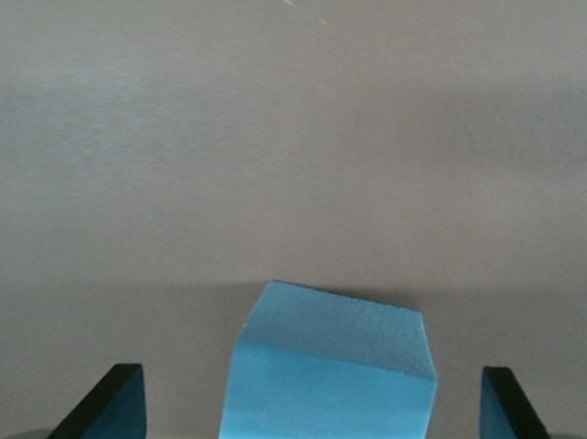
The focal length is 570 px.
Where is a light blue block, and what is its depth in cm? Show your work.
Position in the image: (332, 376)
Opposite edges: (226, 402), (424, 436)
Span in the image = √((424 - 226)² + (436 - 402)²) = 201 px
True span ≈ 5.7 cm
Depth = focal length · true span / span in the image = 570 · 5.7 / 201 = 16.2 cm
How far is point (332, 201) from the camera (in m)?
0.215
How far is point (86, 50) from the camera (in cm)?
21.3
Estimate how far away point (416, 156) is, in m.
0.211
